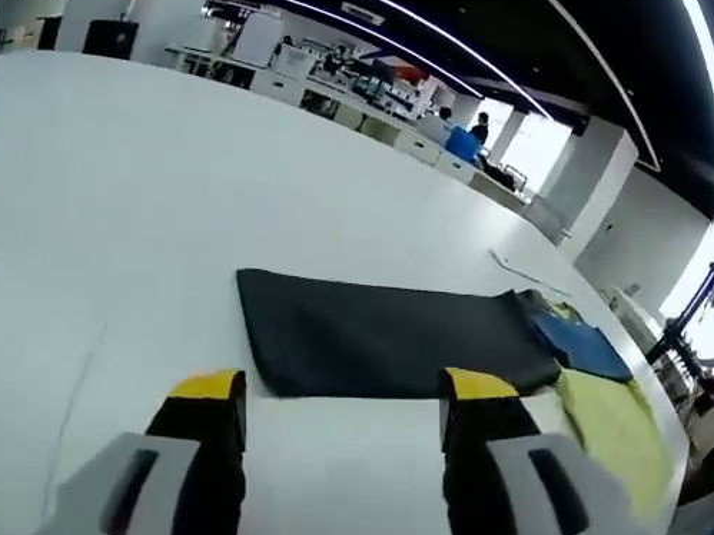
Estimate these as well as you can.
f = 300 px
Between the spot at [470, 329] and the spot at [564, 210], the greater distance from the camera belongs to the spot at [564, 210].
The estimated depth of the spot at [487, 302] from the camera is 331 millimetres.
Looking at the spot at [269, 176] and the spot at [188, 196], what sits nearer the lens is the spot at [188, 196].
From where the picture was taken, the spot at [487, 50] is about 3692 millimetres away.
Measured from the camera, the spot at [534, 159] is 4908 millimetres away.
